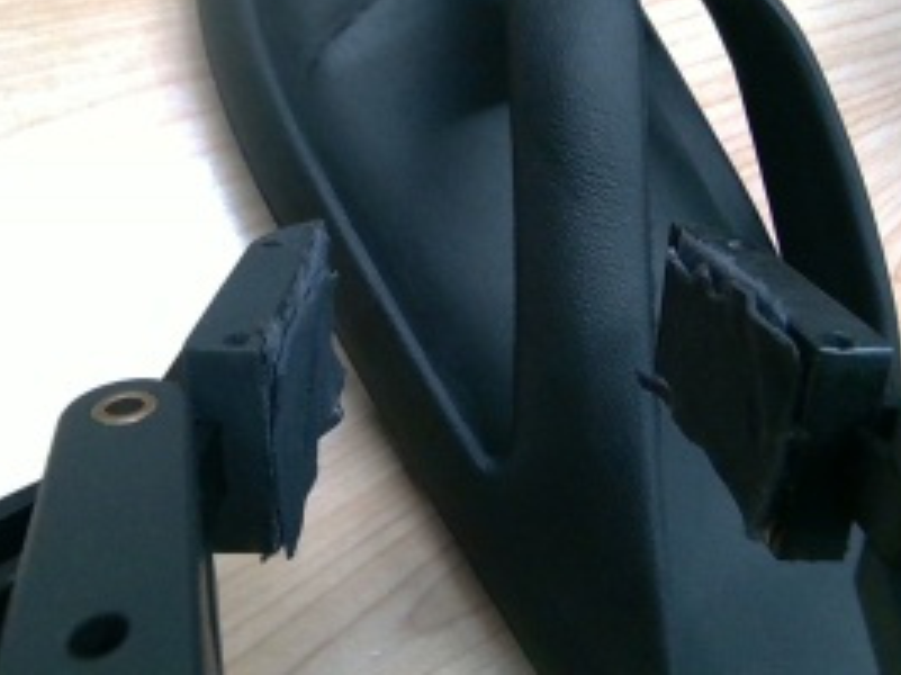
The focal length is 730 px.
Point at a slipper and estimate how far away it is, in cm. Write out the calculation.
Location: (463, 109)
Edges: (355, 363), (838, 121)
Size in the image = sqrt((838 - 355)**2 + (363 - 121)**2) = 540 px
Real size ~ 11.6 cm
Depth = focal length * real size / size in the image = 730 * 11.6 / 540 = 15.7 cm
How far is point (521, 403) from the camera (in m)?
0.129
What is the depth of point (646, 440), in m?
0.123
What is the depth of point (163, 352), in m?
0.145
